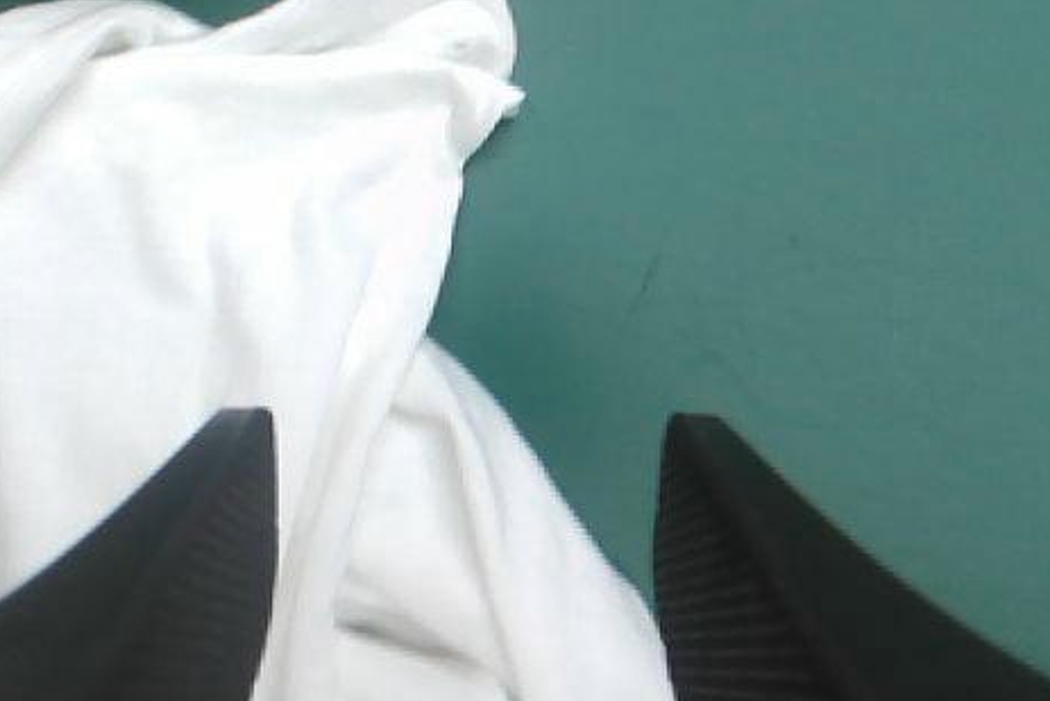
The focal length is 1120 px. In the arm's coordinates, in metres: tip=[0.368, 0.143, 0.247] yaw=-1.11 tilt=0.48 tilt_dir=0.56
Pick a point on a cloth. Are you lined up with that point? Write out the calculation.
Cloth: pixel (73, 227)
Spot straight below the gripper: (488, 398)
Offset right in the image: about -0.104 m
Offset up in the image: about 0.040 m
Image right, in the arm's axes = (cos(yaw), sin(yaw)) = (cos(-1.11), sin(-1.11)) = (0.445, -0.896)
Image up, in the arm's axes = (-sin(yaw), cos(yaw)) = (0.896, 0.445)
Move = offset right * image right + offset up * image up = -0.104 * (0.445, -0.896) + 0.040 * (0.896, 0.445) = (-0.010, 0.111) m
New position = tip + move = (0.368, 0.143) + (-0.010, 0.111) = (0.358, 0.254) m
Length of the move = sqrt((-0.010)^2 + 0.111^2) = 0.111 m
Lined up (within 0.02 m)? 0.111 >= 0.02, so no
